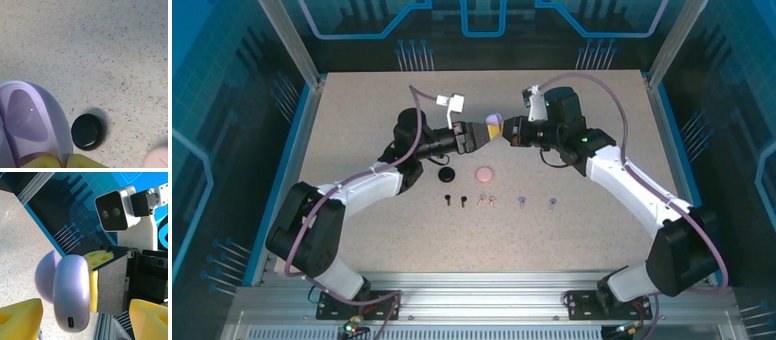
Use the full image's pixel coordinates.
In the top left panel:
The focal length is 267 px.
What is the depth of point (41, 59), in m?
0.480
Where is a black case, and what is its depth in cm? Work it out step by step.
Location: (87, 132)
Edges: (87, 113), (87, 150)
Apparent span = 150 - 113 = 37 px
Physical span ~ 4.7 cm
Depth = focal length * physical span / apparent span = 267 * 4.7 / 37 = 33.9 cm
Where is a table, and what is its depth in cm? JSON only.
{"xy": [149, 5], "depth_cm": 37.7}
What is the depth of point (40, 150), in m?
0.089
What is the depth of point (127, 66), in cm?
36.4
